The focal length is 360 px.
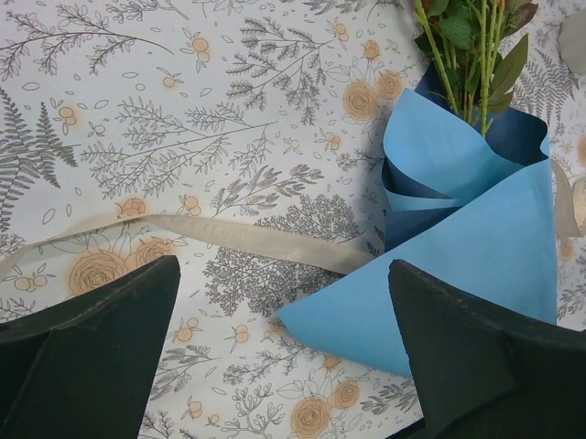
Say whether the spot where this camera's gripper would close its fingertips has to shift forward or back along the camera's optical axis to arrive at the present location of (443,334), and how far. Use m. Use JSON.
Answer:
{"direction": "back", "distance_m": 0.051}

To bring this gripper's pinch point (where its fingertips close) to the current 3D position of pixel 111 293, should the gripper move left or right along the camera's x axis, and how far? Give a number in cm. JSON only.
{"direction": "left", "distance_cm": 4.7}

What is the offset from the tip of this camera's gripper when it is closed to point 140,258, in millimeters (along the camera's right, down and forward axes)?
(-111, 9, 127)

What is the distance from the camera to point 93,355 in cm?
8.5

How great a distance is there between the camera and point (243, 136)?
307 millimetres

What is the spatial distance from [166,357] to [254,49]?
0.267 meters

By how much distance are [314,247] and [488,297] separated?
164mm

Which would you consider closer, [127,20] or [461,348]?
[461,348]

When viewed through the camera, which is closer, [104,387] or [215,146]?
[104,387]

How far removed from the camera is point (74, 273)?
0.851 ft

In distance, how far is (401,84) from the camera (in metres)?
0.370

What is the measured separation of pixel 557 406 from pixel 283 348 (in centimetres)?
27.5

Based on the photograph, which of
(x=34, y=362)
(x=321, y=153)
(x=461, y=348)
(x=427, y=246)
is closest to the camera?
(x=34, y=362)

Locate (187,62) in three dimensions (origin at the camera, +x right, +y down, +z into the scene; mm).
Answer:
(-80, -131, 291)

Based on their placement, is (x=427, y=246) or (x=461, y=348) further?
(x=427, y=246)

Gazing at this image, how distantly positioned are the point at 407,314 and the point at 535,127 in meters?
0.348

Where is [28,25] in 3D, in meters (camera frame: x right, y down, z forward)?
(-0.181, -0.140, 0.251)

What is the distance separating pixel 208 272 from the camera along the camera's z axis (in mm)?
295

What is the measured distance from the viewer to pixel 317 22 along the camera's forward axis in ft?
1.099

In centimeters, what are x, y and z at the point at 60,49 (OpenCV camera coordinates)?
(-16.3, -12.6, 25.7)

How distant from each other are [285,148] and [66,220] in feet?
0.599

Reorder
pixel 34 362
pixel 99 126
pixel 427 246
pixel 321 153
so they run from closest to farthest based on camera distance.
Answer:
pixel 34 362, pixel 99 126, pixel 427 246, pixel 321 153

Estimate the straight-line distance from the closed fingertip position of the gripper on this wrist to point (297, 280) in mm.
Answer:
178

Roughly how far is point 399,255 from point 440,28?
231mm

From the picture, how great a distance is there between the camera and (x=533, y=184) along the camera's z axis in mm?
317

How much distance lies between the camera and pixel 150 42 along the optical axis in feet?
0.920

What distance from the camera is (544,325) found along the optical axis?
0.257ft
